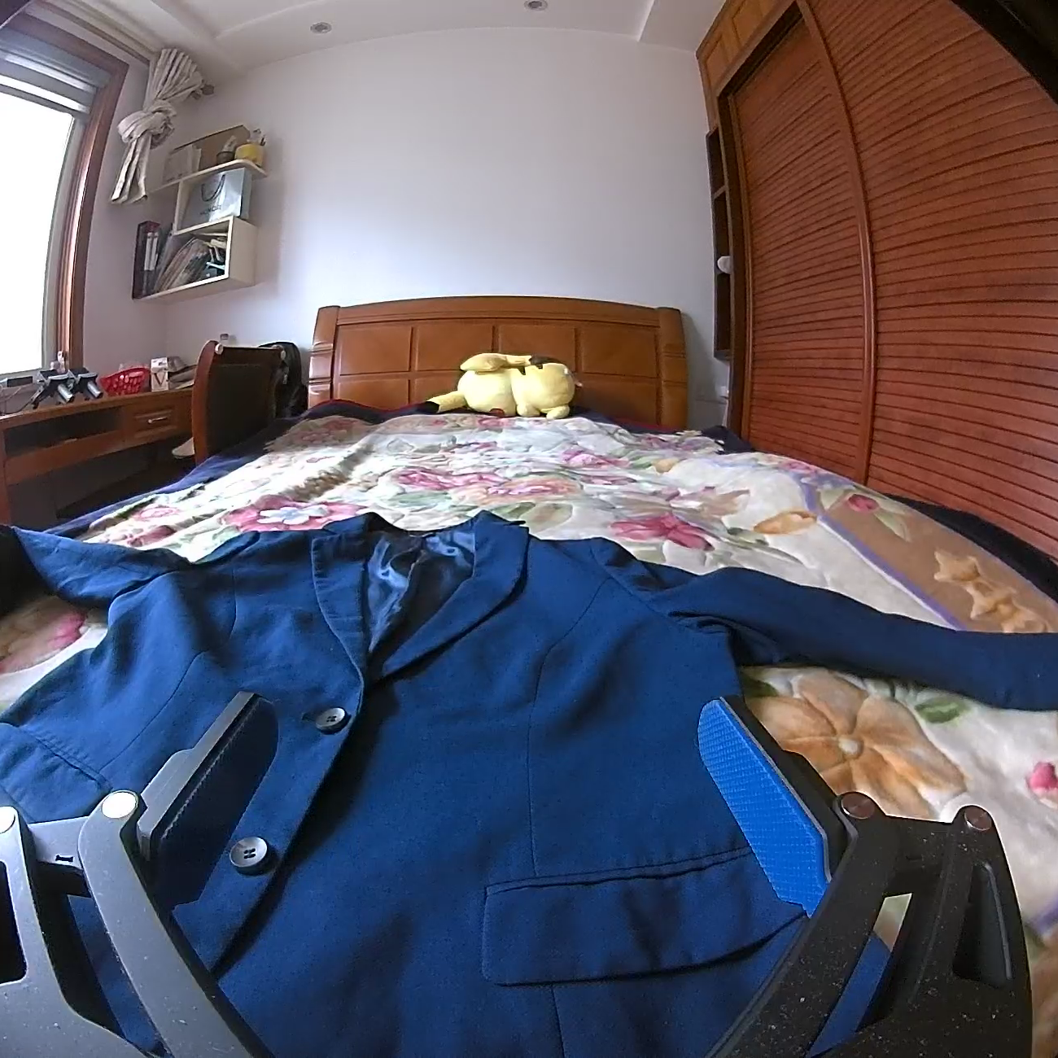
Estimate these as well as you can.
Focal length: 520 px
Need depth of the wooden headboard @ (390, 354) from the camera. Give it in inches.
71.3 in

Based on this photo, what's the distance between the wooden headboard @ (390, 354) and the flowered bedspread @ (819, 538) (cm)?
165.7 cm

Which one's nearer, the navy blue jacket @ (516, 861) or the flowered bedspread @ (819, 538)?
The navy blue jacket

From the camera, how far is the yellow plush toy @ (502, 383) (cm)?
158.2 cm

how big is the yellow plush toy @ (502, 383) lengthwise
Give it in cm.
37.4 cm

